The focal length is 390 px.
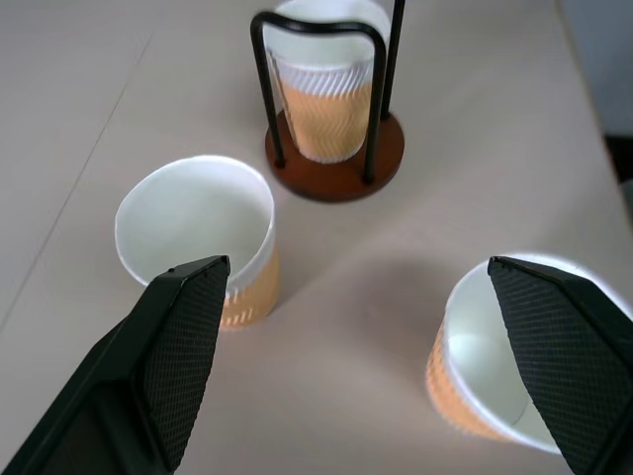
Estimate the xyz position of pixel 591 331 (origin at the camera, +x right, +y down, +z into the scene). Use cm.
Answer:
(4.8, 1.6, 6.6)

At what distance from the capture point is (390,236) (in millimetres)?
269

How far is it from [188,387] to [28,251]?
27.5 centimetres

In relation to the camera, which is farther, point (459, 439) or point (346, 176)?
point (346, 176)

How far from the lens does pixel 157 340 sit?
64 mm

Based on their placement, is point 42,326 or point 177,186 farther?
point 42,326

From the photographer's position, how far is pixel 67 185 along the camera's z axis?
11.92 inches

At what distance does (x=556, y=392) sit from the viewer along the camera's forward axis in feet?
0.250

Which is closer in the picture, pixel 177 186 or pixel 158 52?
pixel 177 186

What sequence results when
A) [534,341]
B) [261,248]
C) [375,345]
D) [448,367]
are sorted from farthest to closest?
[375,345]
[261,248]
[448,367]
[534,341]

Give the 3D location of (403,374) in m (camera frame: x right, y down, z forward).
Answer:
(0.050, 0.078, 0.224)

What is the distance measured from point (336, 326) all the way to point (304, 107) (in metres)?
0.137

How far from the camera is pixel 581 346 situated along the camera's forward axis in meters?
0.069

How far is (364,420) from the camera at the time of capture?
0.216 meters

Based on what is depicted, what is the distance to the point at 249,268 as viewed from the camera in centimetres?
17.0

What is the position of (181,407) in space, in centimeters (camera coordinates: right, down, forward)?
(-2.5, 3.2, 7.2)

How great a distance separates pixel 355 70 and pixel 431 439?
20.3 cm

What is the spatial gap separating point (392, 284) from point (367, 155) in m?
0.085

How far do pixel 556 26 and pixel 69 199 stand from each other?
0.448 meters

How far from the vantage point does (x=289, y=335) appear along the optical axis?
0.241 m

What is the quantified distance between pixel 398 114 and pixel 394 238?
0.369ft

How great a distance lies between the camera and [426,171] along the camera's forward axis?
291 mm

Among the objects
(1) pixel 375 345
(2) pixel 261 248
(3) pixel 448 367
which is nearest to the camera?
(3) pixel 448 367
